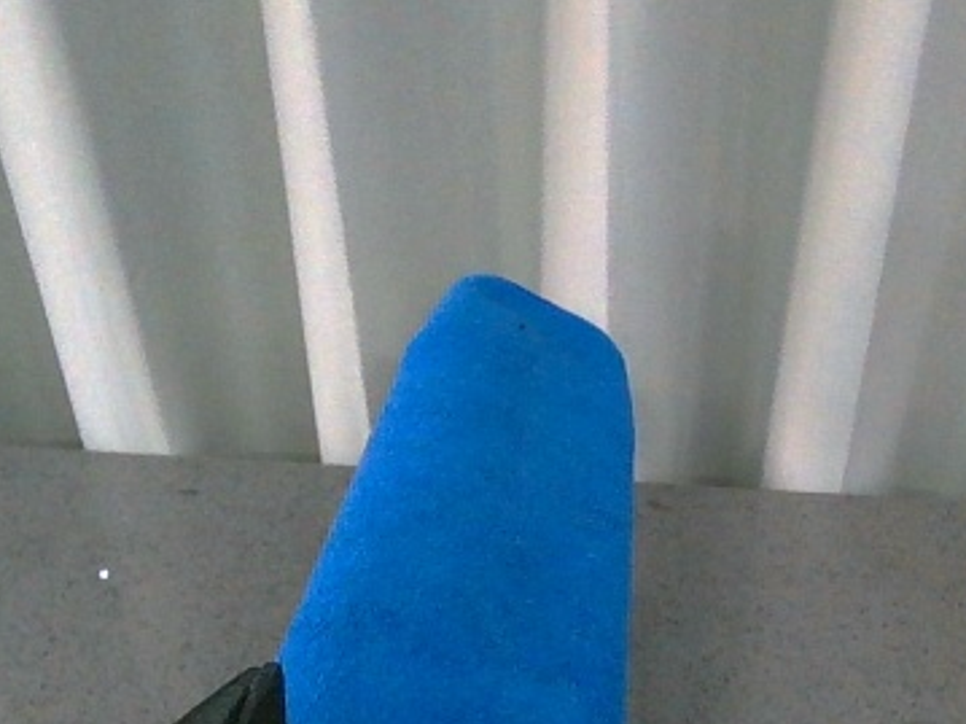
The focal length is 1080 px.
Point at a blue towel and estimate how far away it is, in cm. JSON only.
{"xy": [456, 644], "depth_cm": 32.9}
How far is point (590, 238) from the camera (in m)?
0.60
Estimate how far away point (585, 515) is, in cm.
41.1
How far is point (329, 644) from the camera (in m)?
0.32
